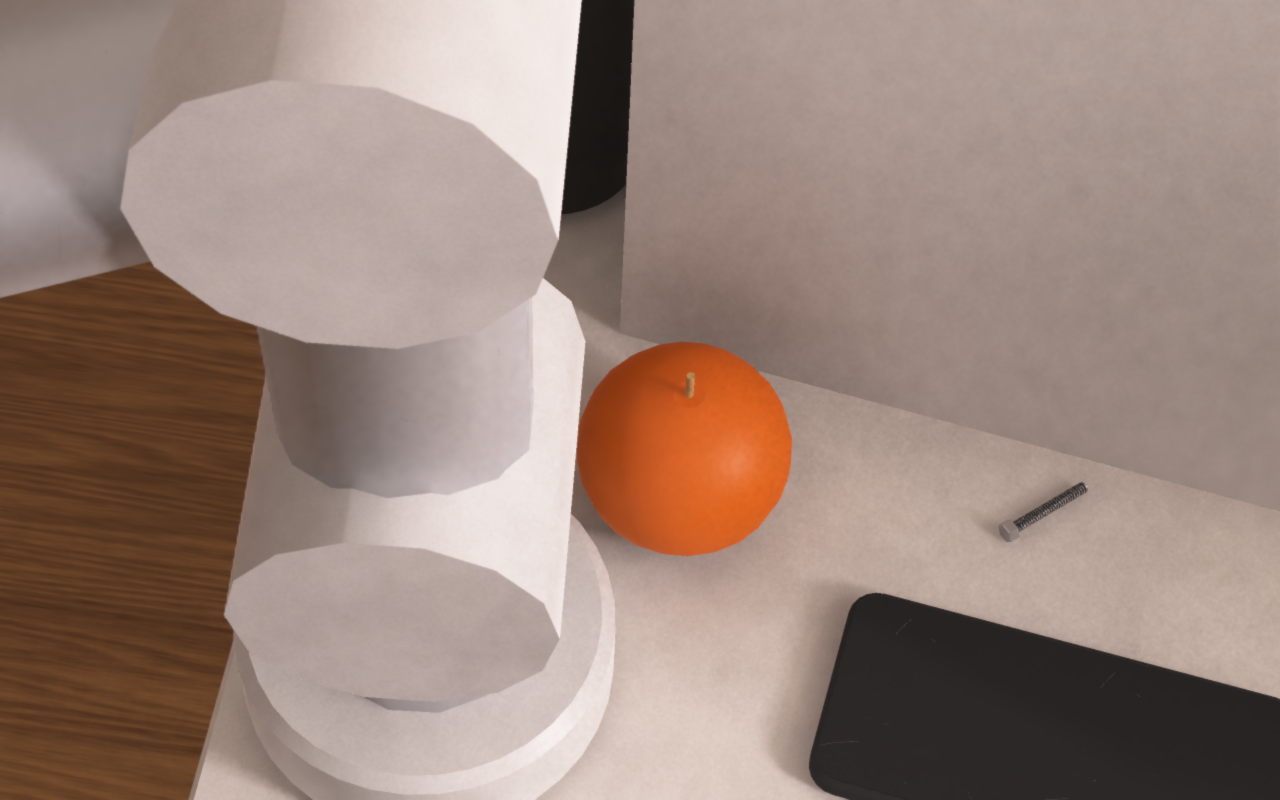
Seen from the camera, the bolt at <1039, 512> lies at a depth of 756mm.
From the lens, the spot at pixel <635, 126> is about 704mm away.
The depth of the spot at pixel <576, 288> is 804mm.
